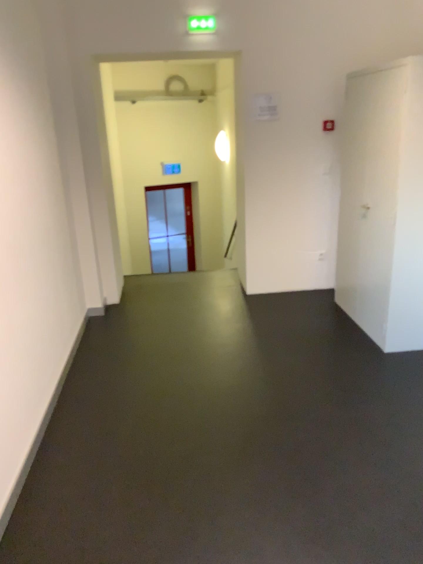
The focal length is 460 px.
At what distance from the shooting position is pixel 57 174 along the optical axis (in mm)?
3328

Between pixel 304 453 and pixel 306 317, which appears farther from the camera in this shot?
pixel 306 317

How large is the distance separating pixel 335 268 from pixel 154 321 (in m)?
1.74

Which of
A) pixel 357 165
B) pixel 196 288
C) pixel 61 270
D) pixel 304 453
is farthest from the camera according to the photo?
pixel 196 288

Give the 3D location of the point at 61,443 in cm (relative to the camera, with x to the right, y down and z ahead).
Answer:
(-78, 88, 242)

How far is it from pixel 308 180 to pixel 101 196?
73.9 inches

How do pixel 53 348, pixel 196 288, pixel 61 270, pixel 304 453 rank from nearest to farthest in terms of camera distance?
pixel 304 453, pixel 53 348, pixel 61 270, pixel 196 288

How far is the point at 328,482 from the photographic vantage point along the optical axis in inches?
82.7

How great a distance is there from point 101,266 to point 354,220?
7.21ft

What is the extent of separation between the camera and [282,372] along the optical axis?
10.0 feet

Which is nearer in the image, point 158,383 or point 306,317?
point 158,383

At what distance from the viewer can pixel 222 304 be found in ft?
14.0

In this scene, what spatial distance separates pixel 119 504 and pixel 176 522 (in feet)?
0.91

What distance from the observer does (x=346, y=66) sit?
3.89 meters

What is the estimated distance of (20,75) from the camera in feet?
8.32

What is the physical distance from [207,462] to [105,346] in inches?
59.9

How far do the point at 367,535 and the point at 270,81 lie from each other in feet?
11.1

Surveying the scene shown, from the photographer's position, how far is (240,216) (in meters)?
4.29

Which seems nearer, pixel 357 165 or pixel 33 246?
pixel 33 246

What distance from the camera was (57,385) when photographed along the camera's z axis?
2857 mm

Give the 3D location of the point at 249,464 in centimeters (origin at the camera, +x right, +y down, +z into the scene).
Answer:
(19, 91, 223)

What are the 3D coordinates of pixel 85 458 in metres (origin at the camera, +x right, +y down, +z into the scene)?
(-0.62, 0.91, 2.30)

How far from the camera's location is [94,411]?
268cm
